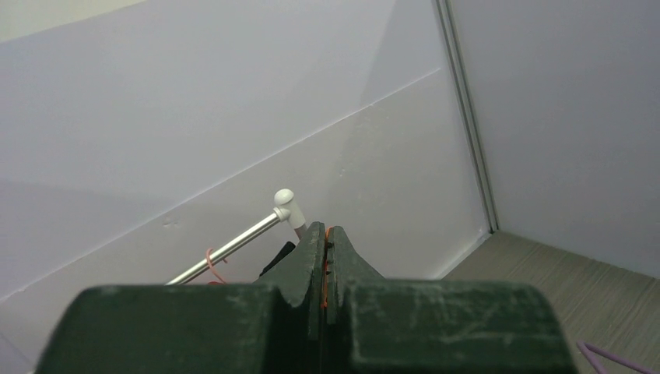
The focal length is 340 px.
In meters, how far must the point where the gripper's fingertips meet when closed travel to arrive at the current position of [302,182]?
0.627

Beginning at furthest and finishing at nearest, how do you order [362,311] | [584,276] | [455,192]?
[455,192]
[584,276]
[362,311]

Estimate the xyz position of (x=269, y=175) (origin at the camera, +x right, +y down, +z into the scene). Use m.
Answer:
(-0.130, -0.029, 0.728)

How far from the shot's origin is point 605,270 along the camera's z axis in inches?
33.04

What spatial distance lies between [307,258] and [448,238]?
104.1 centimetres

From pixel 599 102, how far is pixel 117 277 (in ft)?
3.383

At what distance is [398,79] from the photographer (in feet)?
2.808

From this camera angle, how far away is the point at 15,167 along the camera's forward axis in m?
0.517

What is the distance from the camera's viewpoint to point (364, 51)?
79.1cm

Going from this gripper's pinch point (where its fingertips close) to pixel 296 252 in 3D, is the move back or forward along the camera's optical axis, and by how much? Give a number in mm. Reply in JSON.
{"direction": "back", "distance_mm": 42}

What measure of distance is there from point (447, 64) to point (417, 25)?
0.145 meters

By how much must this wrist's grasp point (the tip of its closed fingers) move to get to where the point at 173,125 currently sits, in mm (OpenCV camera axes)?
(-286, -134, 467)

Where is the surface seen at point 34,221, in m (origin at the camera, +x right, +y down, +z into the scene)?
(-0.479, 0.053, 0.540)

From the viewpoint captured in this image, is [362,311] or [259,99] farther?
[259,99]

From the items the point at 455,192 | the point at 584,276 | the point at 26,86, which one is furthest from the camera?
the point at 455,192

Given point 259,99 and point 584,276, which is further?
point 584,276

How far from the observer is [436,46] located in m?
0.897

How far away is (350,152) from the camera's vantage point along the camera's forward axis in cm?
82.3

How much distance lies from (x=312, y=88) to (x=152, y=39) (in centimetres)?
31.8

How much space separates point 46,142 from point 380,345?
0.682m

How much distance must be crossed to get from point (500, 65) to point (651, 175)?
402mm

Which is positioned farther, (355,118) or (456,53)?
(456,53)

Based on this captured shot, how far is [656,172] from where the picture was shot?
68.9 cm

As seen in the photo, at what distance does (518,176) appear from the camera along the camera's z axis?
0.969m

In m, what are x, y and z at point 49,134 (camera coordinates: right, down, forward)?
(-0.446, -0.087, 0.530)

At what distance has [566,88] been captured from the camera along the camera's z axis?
2.457ft

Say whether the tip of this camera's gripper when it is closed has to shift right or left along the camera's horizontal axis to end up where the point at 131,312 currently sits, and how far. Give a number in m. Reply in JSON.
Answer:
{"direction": "left", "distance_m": 0.017}
